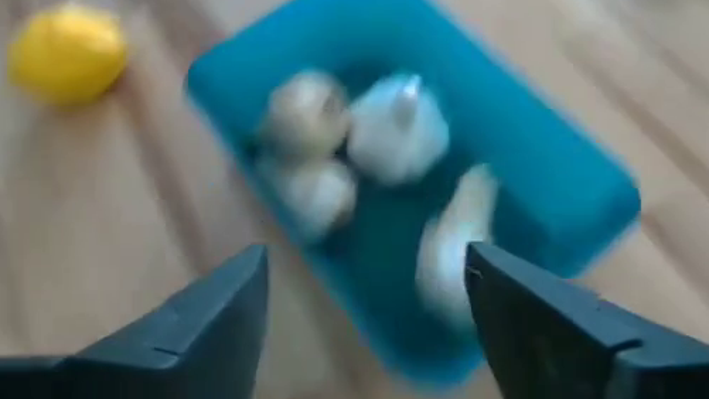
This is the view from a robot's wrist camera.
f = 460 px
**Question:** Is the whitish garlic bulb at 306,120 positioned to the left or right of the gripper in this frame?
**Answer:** Left, that's it.

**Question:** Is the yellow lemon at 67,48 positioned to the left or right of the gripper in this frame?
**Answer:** Left, that's it.

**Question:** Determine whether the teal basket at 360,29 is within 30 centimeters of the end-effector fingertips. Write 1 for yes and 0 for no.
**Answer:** 1

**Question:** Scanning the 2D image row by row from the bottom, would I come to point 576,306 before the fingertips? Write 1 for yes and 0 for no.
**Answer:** 1.

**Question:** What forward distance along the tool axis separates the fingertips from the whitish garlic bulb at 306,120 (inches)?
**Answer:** 4.9 inches ahead.

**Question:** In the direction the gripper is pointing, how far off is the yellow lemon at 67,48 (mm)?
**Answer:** Looks like 178 millimeters.

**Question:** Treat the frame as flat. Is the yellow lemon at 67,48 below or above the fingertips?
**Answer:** The yellow lemon at 67,48 appears above the fingertips in the frame.

